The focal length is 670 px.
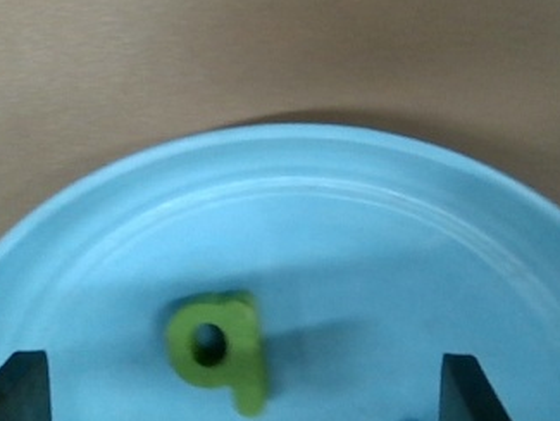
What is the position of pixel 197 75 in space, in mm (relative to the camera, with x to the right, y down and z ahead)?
(-22, -35, 172)

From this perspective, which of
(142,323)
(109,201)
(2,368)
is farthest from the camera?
(142,323)

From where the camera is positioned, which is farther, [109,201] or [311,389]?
[311,389]

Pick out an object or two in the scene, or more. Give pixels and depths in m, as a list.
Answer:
- plate (419, 235): 0.174 m

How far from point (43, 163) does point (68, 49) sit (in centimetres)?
3.2

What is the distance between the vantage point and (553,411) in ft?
0.608

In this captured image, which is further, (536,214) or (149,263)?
(149,263)

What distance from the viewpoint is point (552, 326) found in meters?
0.177

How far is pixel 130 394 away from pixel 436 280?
9.1 centimetres

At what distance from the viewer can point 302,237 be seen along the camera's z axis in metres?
0.177

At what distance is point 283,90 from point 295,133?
0.028m

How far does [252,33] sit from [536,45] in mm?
72

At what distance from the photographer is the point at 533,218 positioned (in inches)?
6.03

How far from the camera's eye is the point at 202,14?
168mm

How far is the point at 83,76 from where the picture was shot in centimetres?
17.4

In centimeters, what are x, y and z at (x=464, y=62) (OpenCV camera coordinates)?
(4.7, -3.8, 16.7)

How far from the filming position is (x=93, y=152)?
7.06 inches

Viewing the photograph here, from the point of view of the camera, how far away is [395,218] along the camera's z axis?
172mm
